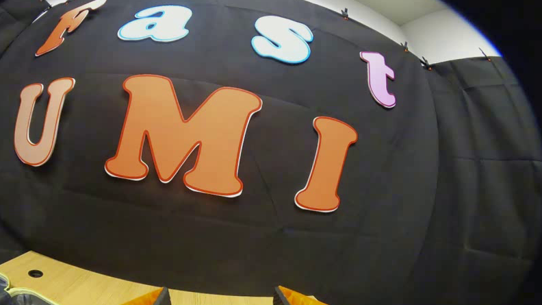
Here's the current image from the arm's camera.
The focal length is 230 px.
Query: Which sits closer to the camera, the spot at pixel x=82, y=171 or the spot at pixel x=261, y=57, in this frame?
Result: spot at pixel x=82, y=171
Query: If I'm looking through this camera, how far away is the spot at pixel x=38, y=167, in cm? Leave out the unit.
Result: 37
Query: Need depth of the spot at pixel x=74, y=103 from the camera. I need it in cm. Leave out the unit.
Result: 42
Query: Please report the distance between the lens and the spot at pixel x=239, y=57. I need it in cm. Leave out the unit.
Result: 58
Query: What distance is there between the spot at pixel x=261, y=57 and the spot at pixel x=166, y=214, in cm? Leave out the unit.
Result: 56
Query: For this image, determine the depth of the spot at pixel x=166, y=214. I need it in cm. Leave out the unit.
Result: 50
Query: How far into the scene is the spot at pixel x=231, y=92, counting from the camera, in cm? Leave out the unit.
Result: 56
